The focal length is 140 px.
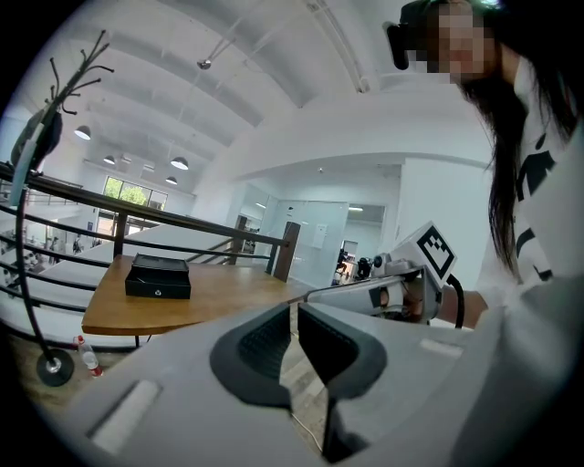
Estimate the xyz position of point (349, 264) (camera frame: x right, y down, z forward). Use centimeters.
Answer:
(232.3, 123.7, 540.2)

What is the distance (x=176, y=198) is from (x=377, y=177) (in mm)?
6997

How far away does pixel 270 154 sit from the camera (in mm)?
2247

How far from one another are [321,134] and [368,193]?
1.98 meters

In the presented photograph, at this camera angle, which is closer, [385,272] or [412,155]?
[385,272]

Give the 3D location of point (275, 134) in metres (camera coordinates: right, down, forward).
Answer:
(-0.357, -1.934, 2.288)

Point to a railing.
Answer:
(137,219)

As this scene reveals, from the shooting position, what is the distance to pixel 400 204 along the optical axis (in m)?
2.39

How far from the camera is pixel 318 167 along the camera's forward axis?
1.85 metres

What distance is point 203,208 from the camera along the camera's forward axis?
4.20 meters

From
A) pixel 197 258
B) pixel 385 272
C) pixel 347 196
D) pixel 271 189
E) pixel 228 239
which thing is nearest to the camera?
pixel 385 272

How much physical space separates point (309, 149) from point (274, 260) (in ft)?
5.14

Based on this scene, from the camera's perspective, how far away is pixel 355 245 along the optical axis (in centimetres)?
531.1

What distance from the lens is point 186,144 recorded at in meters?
3.36

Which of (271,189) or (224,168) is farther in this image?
(271,189)

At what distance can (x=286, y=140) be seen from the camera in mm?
2041

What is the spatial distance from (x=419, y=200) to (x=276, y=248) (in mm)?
1547

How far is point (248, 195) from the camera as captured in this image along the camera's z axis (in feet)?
13.25
